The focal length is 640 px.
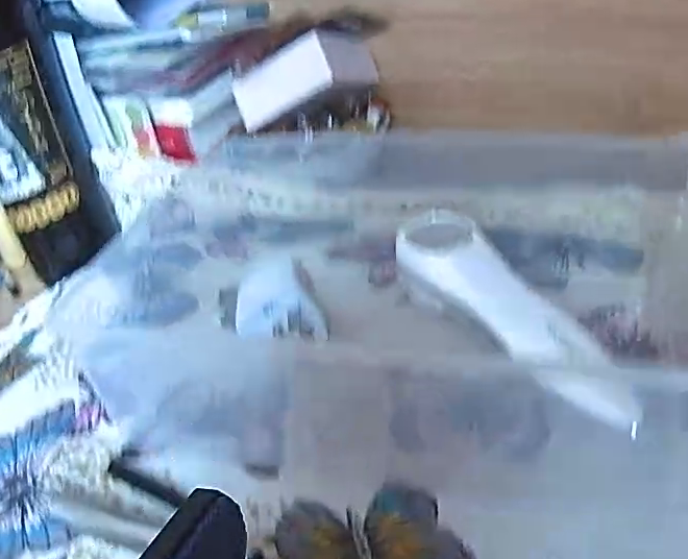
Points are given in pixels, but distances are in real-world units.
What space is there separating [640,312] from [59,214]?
0.352 metres

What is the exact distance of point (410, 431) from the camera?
0.204 meters

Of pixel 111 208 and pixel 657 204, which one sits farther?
pixel 111 208

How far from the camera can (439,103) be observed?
0.428 metres

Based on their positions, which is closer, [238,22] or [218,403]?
[218,403]

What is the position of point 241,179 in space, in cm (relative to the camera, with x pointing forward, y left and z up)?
(37.8, 6.2, 5.8)

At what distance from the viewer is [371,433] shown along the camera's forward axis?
0.212 m

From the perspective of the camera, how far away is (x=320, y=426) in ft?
0.711

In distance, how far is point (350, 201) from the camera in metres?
0.371

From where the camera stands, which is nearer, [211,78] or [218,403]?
[218,403]

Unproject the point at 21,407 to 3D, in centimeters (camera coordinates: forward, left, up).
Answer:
(30.9, 17.6, -6.2)

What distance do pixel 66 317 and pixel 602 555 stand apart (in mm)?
217

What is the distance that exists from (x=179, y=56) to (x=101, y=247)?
0.141 metres

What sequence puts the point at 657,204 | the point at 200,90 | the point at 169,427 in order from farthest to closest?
the point at 200,90, the point at 657,204, the point at 169,427

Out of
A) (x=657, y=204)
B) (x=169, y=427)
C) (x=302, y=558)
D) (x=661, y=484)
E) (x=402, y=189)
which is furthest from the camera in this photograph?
(x=402, y=189)

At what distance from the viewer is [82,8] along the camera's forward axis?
36.9 cm

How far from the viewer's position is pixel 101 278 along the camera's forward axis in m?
0.265

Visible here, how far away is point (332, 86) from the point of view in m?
0.382

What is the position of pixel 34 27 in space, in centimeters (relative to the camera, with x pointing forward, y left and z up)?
(35.0, 20.2, 15.4)

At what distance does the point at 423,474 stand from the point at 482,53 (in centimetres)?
28.4

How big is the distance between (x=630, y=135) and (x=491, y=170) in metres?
0.129

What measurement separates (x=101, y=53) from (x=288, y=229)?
0.177 meters

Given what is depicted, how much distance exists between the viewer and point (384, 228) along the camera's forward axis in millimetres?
376
